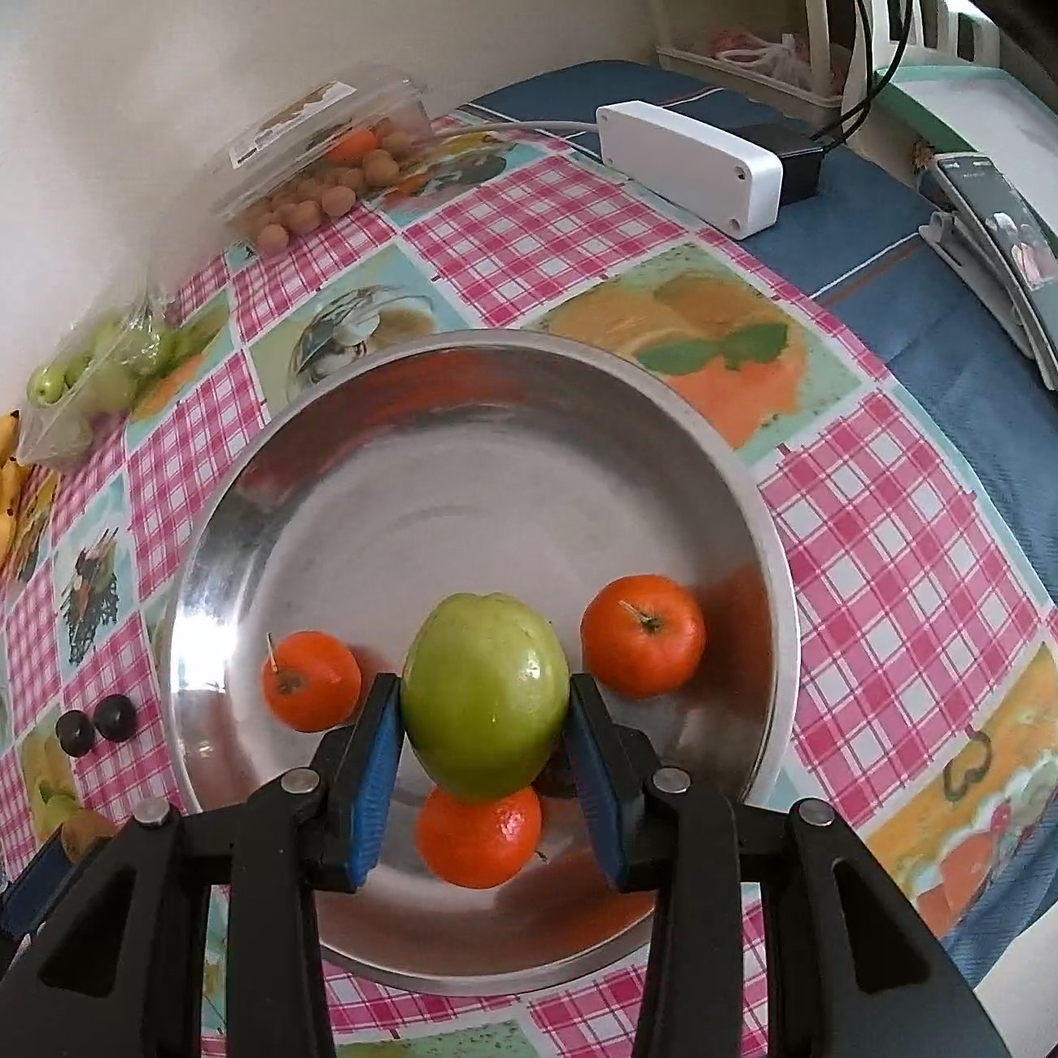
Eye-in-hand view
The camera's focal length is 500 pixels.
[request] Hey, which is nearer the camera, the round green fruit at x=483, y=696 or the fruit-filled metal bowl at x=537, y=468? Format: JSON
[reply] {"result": "round green fruit"}
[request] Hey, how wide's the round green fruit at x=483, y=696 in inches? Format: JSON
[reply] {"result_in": 1.4}
